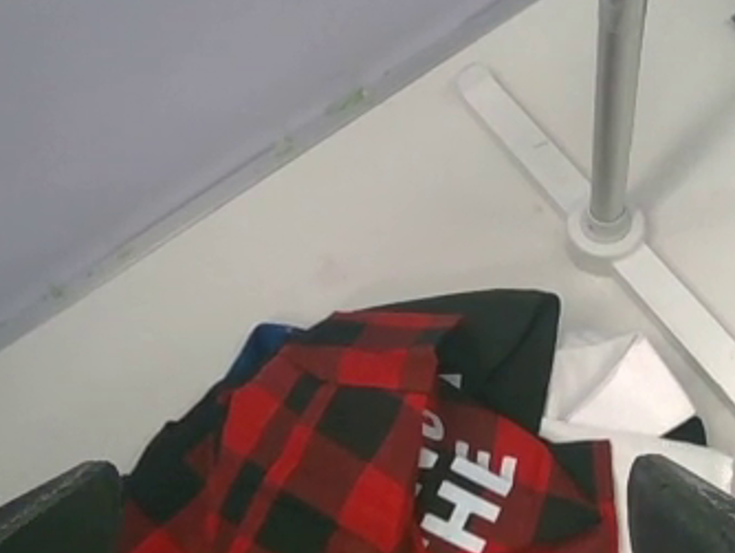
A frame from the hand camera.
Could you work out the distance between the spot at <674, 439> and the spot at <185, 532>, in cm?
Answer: 30.3 centimetres
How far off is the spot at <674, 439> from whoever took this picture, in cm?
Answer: 51.0 centimetres
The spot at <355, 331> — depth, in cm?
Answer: 52.2 centimetres
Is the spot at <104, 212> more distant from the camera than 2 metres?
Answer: nope
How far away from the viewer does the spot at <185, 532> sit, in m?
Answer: 0.514 metres
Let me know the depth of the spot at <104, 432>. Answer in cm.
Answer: 68.5 centimetres
